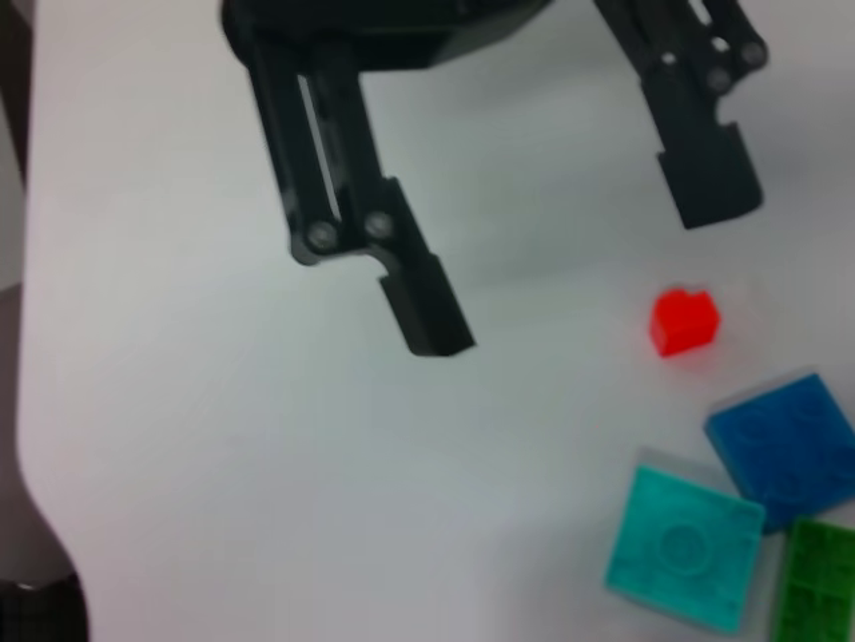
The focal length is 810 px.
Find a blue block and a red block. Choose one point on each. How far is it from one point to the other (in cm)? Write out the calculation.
Blue block: pixel (684, 561), depth ≈ 19.7 cm
Red block: pixel (687, 320), depth ≈ 21.8 cm
Gap in the image plane ≈ 5.9 cm
Depth gap = 21.8 - 19.7 = 2.1 cm
Total distance = sqrt(gap in the image plane^2 + depth gap^2) = sqrt(5.9^2 + 2.1^2) = 6.3 cm
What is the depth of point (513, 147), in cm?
26.9
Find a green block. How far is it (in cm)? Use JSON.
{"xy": [818, 587], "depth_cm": 19.0}
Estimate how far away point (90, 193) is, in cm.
28.6
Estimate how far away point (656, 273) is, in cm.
24.2
